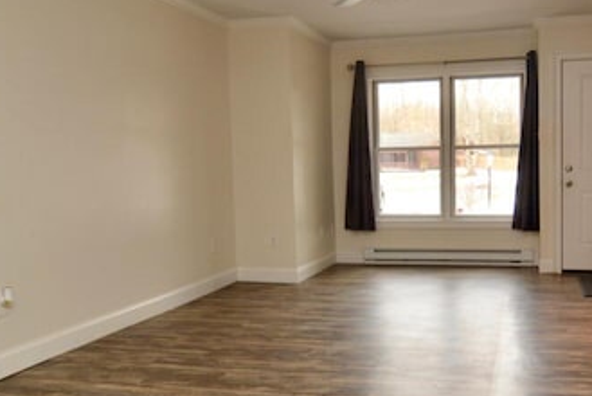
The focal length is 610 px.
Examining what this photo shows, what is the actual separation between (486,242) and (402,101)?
1.82 metres

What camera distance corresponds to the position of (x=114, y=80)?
14.4 feet

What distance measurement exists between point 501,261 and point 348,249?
1730 millimetres

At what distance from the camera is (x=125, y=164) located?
177 inches

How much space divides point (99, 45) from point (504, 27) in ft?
13.0

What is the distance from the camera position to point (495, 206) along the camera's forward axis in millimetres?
6466

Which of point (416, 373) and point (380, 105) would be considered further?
point (380, 105)

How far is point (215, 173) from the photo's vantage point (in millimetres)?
5710

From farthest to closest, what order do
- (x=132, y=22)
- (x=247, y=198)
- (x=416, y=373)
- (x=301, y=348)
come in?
(x=247, y=198) > (x=132, y=22) > (x=301, y=348) > (x=416, y=373)

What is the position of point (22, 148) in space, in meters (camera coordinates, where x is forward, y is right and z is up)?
(3.65, -1.50, 0.27)

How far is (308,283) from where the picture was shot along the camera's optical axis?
5846mm

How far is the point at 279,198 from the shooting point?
5916 mm

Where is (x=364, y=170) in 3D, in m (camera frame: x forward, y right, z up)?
(6.76, 0.77, 0.31)

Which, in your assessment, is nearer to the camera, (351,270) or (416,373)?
(416,373)

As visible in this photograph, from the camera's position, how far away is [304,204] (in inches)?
243

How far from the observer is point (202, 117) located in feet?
18.1

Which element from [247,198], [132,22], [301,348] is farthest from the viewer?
[247,198]

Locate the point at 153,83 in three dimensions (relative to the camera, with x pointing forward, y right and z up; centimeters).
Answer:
(483, -105, 86)

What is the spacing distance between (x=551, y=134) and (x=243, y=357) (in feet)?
12.8

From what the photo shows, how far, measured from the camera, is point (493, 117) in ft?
21.1

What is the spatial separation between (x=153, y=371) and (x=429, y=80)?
4484 mm

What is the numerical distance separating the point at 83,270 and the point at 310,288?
2.11m
